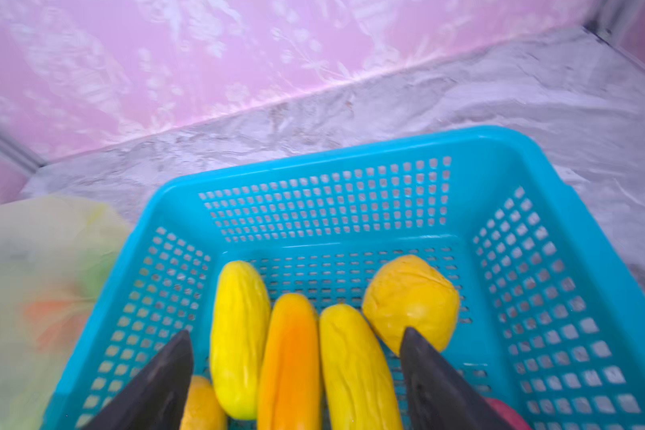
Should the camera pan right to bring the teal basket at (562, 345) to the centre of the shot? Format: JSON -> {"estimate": "yes"}
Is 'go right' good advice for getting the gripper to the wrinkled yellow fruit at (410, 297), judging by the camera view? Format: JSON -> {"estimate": "yes"}
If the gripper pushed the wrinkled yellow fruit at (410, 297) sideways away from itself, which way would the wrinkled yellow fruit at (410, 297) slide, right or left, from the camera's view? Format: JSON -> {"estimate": "right"}
